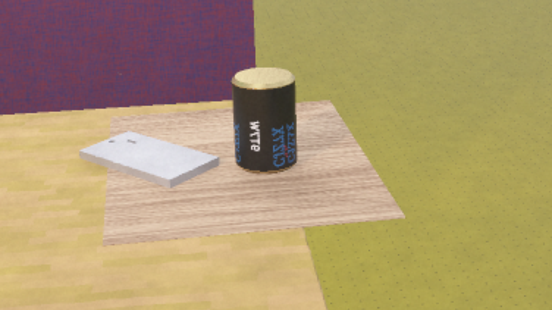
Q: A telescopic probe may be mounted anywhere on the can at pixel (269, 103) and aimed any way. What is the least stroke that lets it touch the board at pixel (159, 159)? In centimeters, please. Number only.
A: 1.9
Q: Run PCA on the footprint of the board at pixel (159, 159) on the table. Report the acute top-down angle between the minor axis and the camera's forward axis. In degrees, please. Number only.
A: 39
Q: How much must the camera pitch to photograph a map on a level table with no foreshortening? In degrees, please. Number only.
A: 68
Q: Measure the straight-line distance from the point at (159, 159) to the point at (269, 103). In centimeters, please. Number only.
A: 15.8
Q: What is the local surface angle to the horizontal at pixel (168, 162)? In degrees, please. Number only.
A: 0
